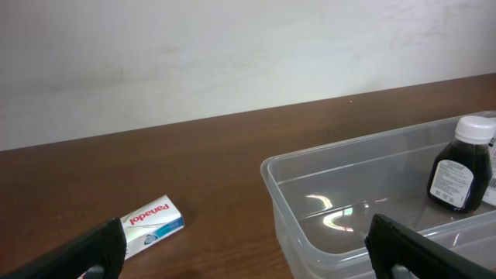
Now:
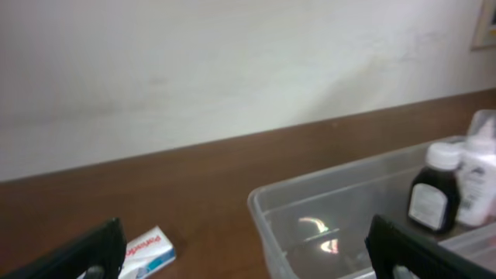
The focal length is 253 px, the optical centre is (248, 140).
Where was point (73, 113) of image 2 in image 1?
[83, 82]
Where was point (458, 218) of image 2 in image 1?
[484, 198]
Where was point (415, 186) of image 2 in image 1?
[439, 162]
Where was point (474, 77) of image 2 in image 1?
out of view
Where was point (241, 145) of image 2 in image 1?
[253, 120]
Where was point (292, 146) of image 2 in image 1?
[306, 122]
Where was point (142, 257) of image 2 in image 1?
[150, 224]
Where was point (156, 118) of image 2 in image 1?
[167, 90]
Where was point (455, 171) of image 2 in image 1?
[486, 147]
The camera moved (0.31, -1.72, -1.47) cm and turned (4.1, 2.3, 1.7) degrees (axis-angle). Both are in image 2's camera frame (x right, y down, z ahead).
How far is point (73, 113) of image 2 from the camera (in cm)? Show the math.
Same point in image 1: (83, 82)
Lens distortion: small
With the camera's turn undone = (83, 82) rotated by (-4.1, -2.3, -1.7) degrees = (69, 105)
Shift in y = 105 - 113 = -8 px, too small to triangulate
Depth by eye ≈ 54.0 cm
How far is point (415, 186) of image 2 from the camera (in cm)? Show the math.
Same point in image 1: (439, 162)
Lens distortion: small
With the camera's turn undone = (439, 162) rotated by (-4.1, -2.3, -1.7) degrees = (426, 174)
Shift in y = 174 - 186 = -12 px
Pixels from centre = 174 - 140 = 34 px
Depth = (focal length · move down - pixels from centre · move ahead) / shift = (253 · (-1.72) - 34 · (-1.47)) / (-12) = (-435.16 - (-49.98)) / (-12) = -385.18 / (-12) = 32.1 cm
